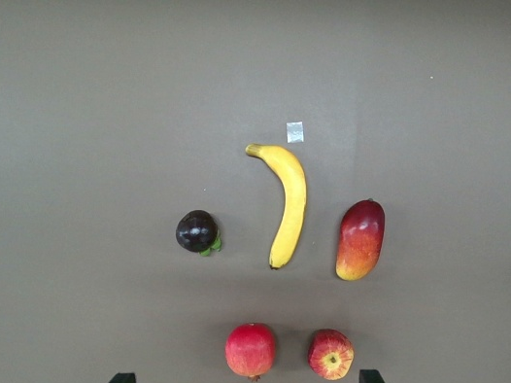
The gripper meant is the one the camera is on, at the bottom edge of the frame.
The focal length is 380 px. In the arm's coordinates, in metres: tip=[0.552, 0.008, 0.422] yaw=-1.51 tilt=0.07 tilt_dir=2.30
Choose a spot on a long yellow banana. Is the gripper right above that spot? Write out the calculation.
Long yellow banana: at (289, 202)
Spot straight below the gripper: (281, 244)
Gap right in the image: about 0.012 m
Gap up in the image: about 0.061 m
Image right, in the arm's axes = (cos(yaw), sin(yaw)) = (cos(-1.51), sin(-1.51)) = (0.061, -0.998)
Image up, in the arm's axes = (-sin(yaw), cos(yaw)) = (0.998, 0.061)
Move = gap right * image right + gap up * image up = 0.012 * (0.061, -0.998) + 0.061 * (0.998, 0.061) = (0.062, -0.008) m
New position = tip + move = (0.552, 0.008) + (0.062, -0.008) = (0.614, 0.000) m
Length of the move = sqrt(0.062^2 + (-0.008)^2) = 0.063 m
Lined up (within 0.02 m)? 0.063 >= 0.02, so no
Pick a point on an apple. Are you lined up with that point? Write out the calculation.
Apple: at (331, 354)
Spot straight below the gripper: (281, 244)
Gap right in the image: about 0.072 m
Gap up in the image: about -0.160 m
Image right, in the arm's axes = (cos(yaw), sin(yaw)) = (cos(-1.51), sin(-1.51)) = (0.061, -0.998)
Image up, in the arm's axes = (-sin(yaw), cos(yaw)) = (0.998, 0.061)
Move = gap right * image right + gap up * image up = 0.072 * (0.061, -0.998) + (-0.160) * (0.998, 0.061) = (-0.155, -0.082) m
New position = tip + move = (0.552, 0.008) + (-0.155, -0.082) = (0.397, -0.074) m
Length of the move = sqrt((-0.155)^2 + (-0.082)^2) = 0.175 m
Lined up (within 0.02 m)? 0.175 >= 0.02, so no
